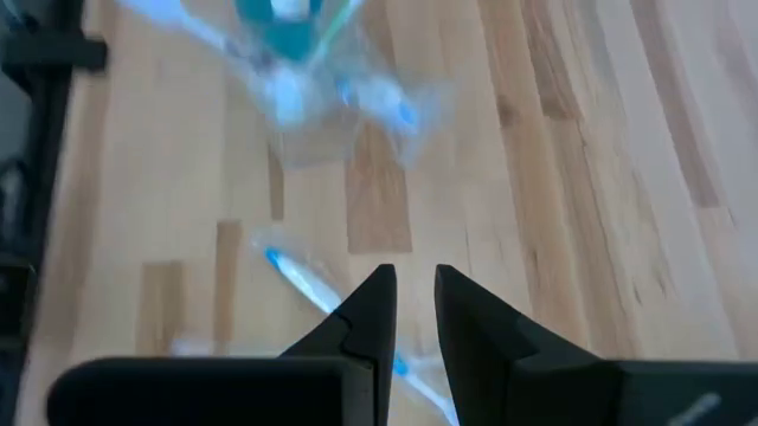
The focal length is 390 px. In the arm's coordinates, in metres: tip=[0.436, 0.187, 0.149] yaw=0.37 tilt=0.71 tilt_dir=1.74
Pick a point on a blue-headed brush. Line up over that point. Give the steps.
Blue-headed brush: pixel (301, 278)
Spot straight below the gripper: (354, 318)
Error right in the image ≈ -0.037 m
Error up in the image ≈ 0.024 m
Image right, in the arm's axes = (cos(yaw), sin(yaw)) = (cos(0.37), sin(0.37)) = (0.932, 0.362)
Image up, in the arm's axes = (-sin(yaw), cos(yaw)) = (-0.362, 0.932)
Move = error right · image right + error up · image up = -0.037 · (0.932, 0.362) + 0.024 · (-0.362, 0.932) = (-0.043, 0.009) m
New position = tip + move = (0.436, 0.187) + (-0.043, 0.009) = (0.393, 0.196) m
Length of the move = √((-0.043)² + 0.009²) = 0.044 m
Lined up before the move (within 0.02 m)? 0.044 ≥ 0.02, so no
